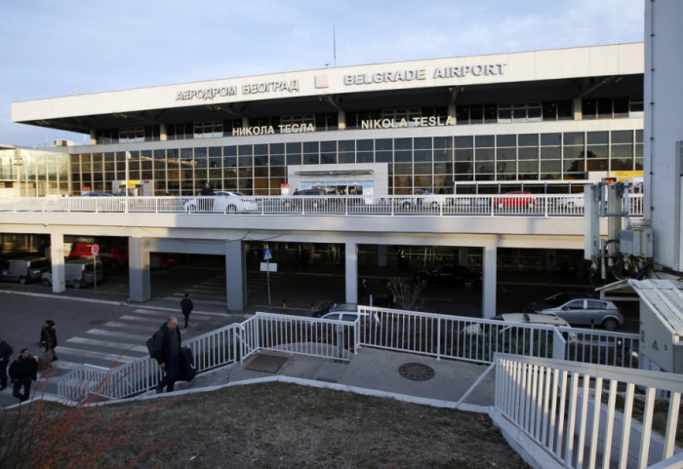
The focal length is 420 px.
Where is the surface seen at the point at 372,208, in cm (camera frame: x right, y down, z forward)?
(121, -104, 1639)

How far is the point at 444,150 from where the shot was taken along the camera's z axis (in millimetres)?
25484

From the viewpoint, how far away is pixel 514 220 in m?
15.0

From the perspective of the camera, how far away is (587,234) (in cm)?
802

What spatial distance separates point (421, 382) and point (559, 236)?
10289mm

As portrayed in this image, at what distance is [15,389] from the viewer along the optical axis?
914 cm

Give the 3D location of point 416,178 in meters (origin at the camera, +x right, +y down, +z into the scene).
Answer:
(4.75, -3.54, 26.42)

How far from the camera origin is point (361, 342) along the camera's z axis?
9.27 metres

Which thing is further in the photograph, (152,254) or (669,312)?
(152,254)

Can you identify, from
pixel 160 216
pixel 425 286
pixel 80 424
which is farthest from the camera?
pixel 425 286

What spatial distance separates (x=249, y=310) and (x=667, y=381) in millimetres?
17553

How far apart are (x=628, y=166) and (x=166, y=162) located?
99.7 ft

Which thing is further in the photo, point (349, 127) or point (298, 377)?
point (349, 127)

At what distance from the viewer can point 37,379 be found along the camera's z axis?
10.6 metres

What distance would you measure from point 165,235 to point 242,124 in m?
13.8

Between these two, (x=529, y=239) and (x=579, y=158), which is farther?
(x=579, y=158)

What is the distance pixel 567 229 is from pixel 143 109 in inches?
1103

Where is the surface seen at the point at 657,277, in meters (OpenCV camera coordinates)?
(5.71, 0.78, 7.52)

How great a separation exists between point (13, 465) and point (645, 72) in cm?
1114

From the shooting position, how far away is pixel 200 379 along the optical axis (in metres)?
8.59

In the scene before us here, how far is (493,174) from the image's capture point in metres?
25.0

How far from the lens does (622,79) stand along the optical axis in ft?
75.3

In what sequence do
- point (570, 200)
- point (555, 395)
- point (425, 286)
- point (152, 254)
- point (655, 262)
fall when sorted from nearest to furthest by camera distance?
point (555, 395)
point (655, 262)
point (570, 200)
point (425, 286)
point (152, 254)
